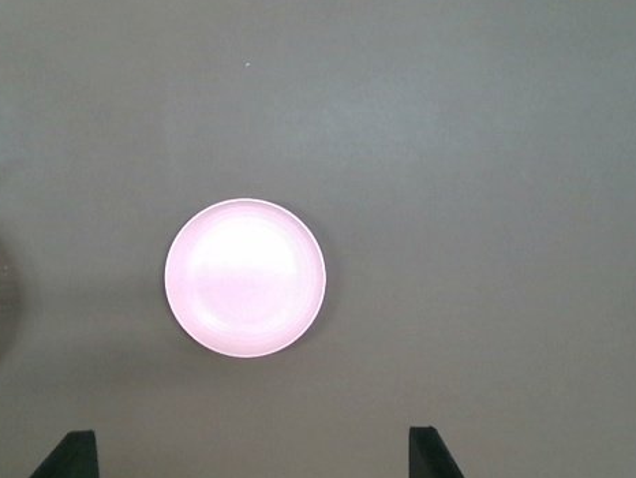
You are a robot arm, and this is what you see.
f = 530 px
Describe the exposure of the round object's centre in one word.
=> Overexposed
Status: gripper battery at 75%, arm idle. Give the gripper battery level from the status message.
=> 75%
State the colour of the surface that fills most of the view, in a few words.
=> Plain grey
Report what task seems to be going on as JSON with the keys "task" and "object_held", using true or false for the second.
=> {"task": "gripper positioned above a surface with a round dish, possibly about to reach for it", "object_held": false}
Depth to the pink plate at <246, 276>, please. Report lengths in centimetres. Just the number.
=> 65.8
